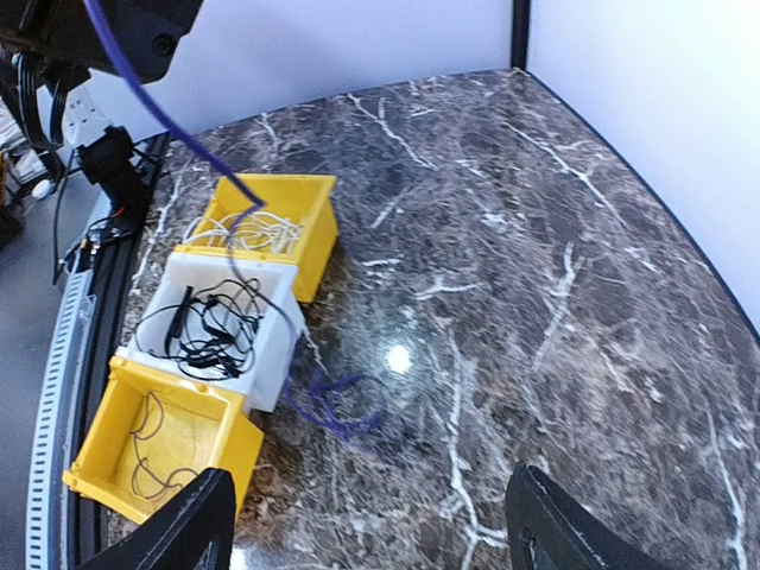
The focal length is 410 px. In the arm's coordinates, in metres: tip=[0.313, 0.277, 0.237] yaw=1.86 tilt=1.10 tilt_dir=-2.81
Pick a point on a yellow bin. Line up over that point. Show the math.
Yellow bin: pixel (194, 430)
Where the gripper would land: (399, 533)
Error right in the image: about -0.186 m
Error up in the image: about 0.084 m
Image right, in the arm's axes = (cos(yaw), sin(yaw)) = (cos(1.86), sin(1.86)) = (-0.285, 0.958)
Image up, in the arm's axes = (-sin(yaw), cos(yaw)) = (-0.958, -0.285)
Move = error right * image right + error up * image up = -0.186 * (-0.285, 0.958) + 0.084 * (-0.958, -0.285) = (-0.027, -0.202) m
New position = tip + move = (0.313, 0.277) + (-0.027, -0.202) = (0.286, 0.075) m
Length of the move = sqrt((-0.027)^2 + (-0.202)^2) = 0.204 m
Already lined up (within 0.02 m)? 0.204 >= 0.02, so no
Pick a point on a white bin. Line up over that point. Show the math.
White bin: pixel (202, 272)
Where the gripper would land: (399, 533)
Error right in the image: about -0.177 m
Error up in the image: about 0.220 m
Image right, in the arm's axes = (cos(yaw), sin(yaw)) = (cos(1.86), sin(1.86)) = (-0.285, 0.958)
Image up, in the arm's axes = (-sin(yaw), cos(yaw)) = (-0.958, -0.285)
Move = error right * image right + error up * image up = -0.177 * (-0.285, 0.958) + 0.220 * (-0.958, -0.285) = (-0.160, -0.232) m
New position = tip + move = (0.313, 0.277) + (-0.160, -0.232) = (0.153, 0.045) m
Length of the move = sqrt((-0.160)^2 + (-0.232)^2) = 0.282 m
Already lined up (within 0.02 m)? 0.282 >= 0.02, so no
